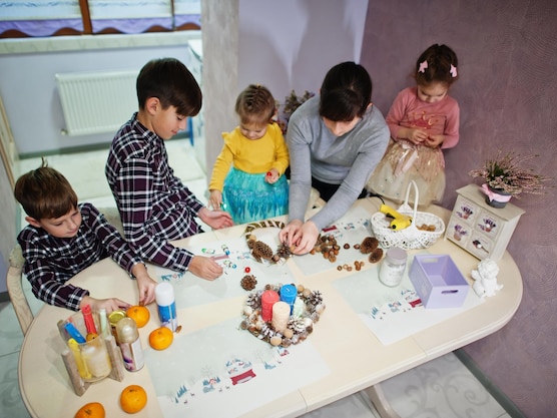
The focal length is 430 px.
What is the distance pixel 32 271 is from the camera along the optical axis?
51.1 inches

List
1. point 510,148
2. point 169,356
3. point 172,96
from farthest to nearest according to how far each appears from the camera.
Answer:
point 510,148 → point 172,96 → point 169,356

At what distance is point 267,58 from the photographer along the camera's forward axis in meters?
2.24

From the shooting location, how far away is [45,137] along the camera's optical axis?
3576 millimetres

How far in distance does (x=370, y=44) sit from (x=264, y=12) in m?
0.58

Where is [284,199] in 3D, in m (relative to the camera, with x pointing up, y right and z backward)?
(0.04, 0.03, -1.96)

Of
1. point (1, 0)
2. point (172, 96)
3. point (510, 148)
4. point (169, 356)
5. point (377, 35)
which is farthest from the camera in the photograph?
point (1, 0)

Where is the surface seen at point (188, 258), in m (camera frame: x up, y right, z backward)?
(-0.16, -0.29, -1.40)

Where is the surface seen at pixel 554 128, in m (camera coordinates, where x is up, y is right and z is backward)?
(0.27, 0.94, -1.47)

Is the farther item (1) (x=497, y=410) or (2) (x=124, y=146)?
(1) (x=497, y=410)

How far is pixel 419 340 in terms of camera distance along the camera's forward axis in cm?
123

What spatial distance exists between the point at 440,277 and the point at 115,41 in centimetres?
310

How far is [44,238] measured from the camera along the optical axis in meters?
1.36

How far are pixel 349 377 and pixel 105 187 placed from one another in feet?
8.90

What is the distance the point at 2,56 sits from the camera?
10.3 ft

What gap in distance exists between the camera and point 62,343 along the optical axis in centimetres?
116

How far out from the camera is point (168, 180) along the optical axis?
65.9 inches

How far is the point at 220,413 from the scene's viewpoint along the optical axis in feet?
3.31

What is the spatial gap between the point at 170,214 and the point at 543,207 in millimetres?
1363

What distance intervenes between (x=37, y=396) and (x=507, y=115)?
68.5 inches

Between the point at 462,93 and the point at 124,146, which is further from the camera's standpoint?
the point at 462,93

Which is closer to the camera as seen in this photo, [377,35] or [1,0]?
[377,35]

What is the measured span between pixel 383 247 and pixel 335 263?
0.69 feet
